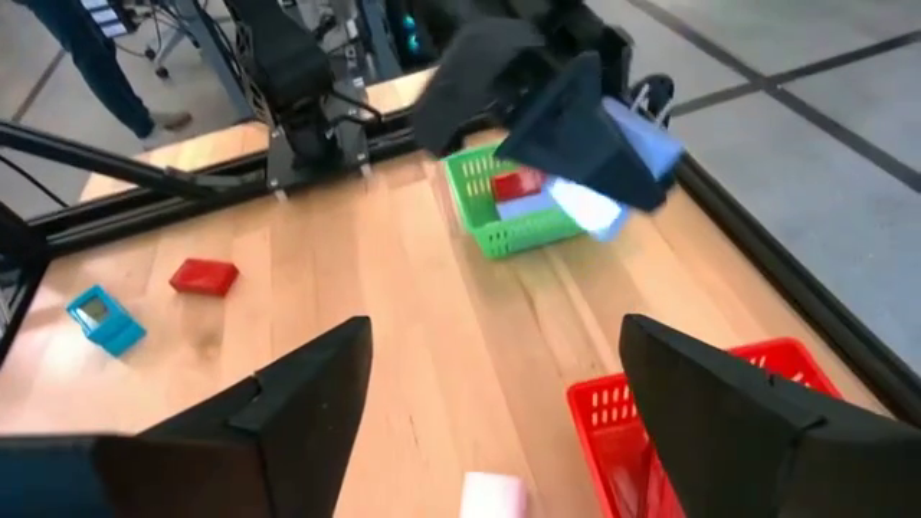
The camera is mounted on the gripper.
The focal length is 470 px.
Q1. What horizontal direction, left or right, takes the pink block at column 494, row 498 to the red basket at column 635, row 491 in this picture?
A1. Right

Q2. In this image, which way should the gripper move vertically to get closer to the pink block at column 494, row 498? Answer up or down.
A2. Down

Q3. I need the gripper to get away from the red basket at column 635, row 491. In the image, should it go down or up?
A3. Up

